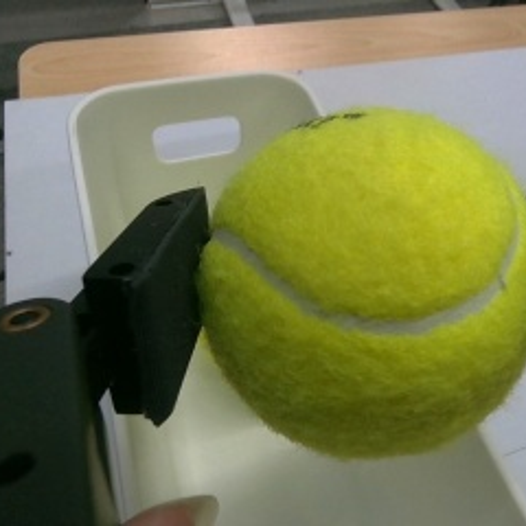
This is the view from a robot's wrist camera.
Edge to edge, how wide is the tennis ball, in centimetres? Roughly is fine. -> 5
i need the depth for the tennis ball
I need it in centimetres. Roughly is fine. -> 6
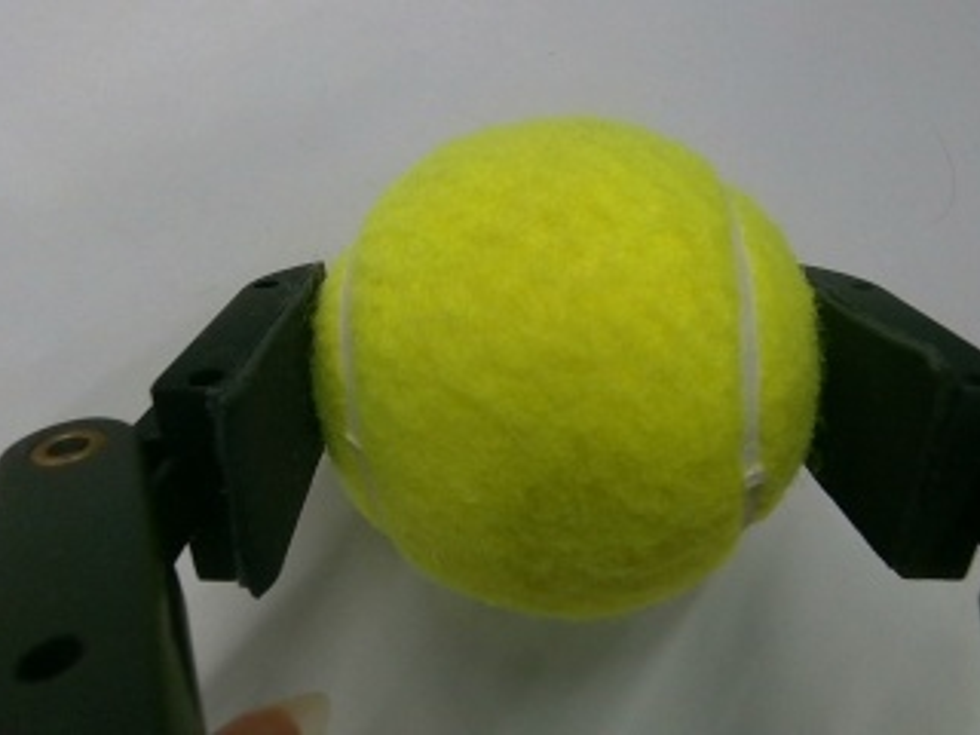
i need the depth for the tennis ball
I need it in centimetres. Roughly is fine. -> 6
